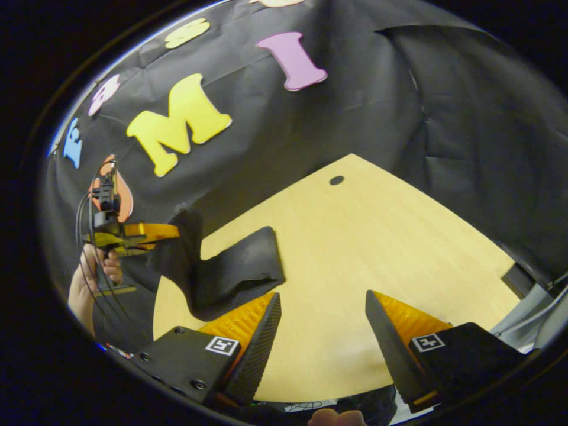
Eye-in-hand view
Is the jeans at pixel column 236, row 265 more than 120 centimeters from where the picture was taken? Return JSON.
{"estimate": false}
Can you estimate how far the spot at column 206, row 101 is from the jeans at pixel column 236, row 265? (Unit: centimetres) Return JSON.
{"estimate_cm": 60}
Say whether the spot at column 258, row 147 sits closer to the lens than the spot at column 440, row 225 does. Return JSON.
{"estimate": false}
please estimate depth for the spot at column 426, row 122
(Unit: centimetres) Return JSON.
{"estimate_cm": 56}
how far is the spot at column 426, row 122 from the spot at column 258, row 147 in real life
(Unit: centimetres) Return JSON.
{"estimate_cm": 70}
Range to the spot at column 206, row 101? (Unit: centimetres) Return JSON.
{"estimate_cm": 51}
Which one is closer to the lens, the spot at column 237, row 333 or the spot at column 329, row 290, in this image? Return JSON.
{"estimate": "spot at column 237, row 333"}
